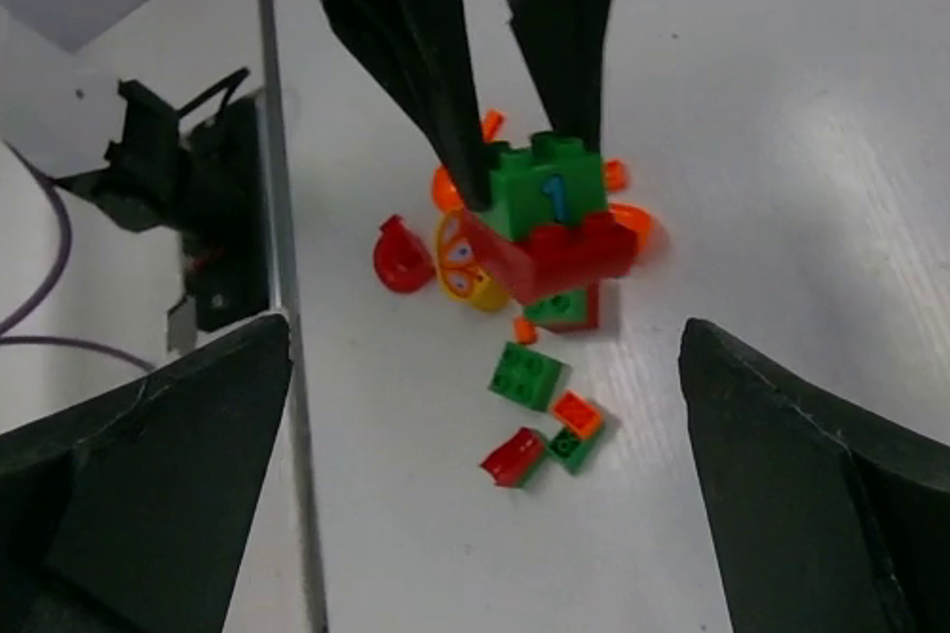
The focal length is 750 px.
(1) If the small red lego at [403, 265] and the small orange brick at [580, 415] were packed into a tray keeping their left-to-right order from the photo, which end would the small orange brick at [580, 415] go in, left or right?
Solution: right
(2) If the camera were pointing due north, would the small red lego at [403, 265] be west or east of the small orange brick at [580, 415]?
Solution: west
(3) To crop the small red lego at [403, 265] out of the photo while keeping the small orange brick at [580, 415], which edge should you trim from: top or bottom?
Solution: top
